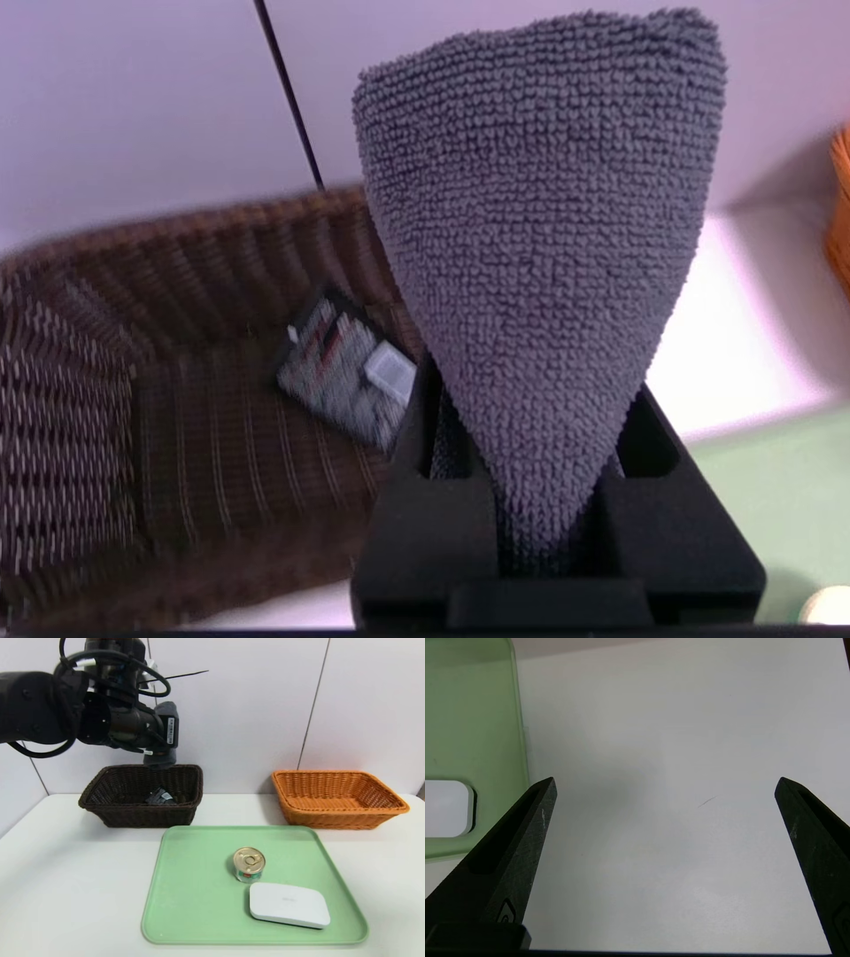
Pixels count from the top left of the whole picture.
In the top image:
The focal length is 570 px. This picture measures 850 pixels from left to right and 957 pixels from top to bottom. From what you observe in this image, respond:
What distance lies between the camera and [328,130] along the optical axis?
0.283m

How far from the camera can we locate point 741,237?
0.426m

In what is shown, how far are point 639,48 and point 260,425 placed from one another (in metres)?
0.343

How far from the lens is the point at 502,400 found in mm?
77

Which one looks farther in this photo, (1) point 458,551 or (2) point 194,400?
(2) point 194,400

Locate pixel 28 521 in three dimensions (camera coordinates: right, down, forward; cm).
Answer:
(-18.6, 9.5, 28.1)

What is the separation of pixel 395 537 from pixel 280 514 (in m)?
0.293

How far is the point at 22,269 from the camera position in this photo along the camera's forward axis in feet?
1.014

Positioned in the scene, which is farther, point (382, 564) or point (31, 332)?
point (31, 332)

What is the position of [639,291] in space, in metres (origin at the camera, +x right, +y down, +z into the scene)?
(0.027, -0.003, 0.071)

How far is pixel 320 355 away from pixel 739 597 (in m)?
0.303

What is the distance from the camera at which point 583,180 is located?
0.066 meters

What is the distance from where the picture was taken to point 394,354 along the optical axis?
32.9 centimetres

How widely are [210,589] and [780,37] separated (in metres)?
0.379

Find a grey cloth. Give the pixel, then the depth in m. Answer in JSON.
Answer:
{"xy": [538, 248], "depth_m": 0.070}

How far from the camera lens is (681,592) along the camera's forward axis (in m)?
0.061

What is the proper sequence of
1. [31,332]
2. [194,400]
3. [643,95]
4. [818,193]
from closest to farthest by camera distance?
[643,95] → [31,332] → [194,400] → [818,193]

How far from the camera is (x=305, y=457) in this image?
13.96 inches
